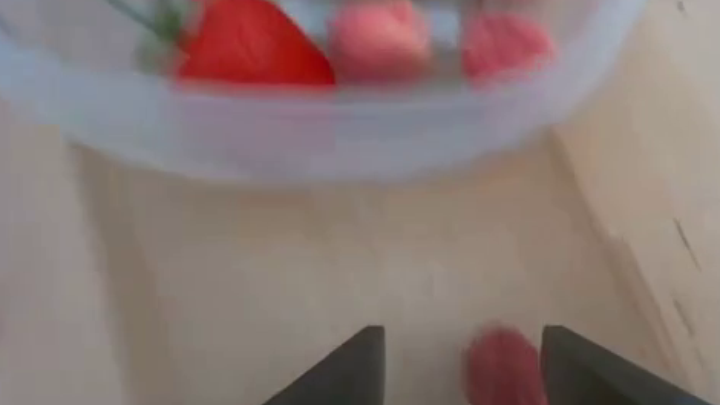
Q: Approach-axis distance from fingertips to the pink fruit at x=507, y=45, please. (in centimetres) Roughly is fine.
A: ~4cm
Q: In which direction and by how much should the end effector translate sideways to align with the pink fruit at x=507, y=45, in centimetres? Roughly is fine.
A: Right: 1cm
Q: My fingers vs the strawberry at x=248, y=46: how far apart, left to right, in centimetres? Roughly is fine.
A: Left: 5cm
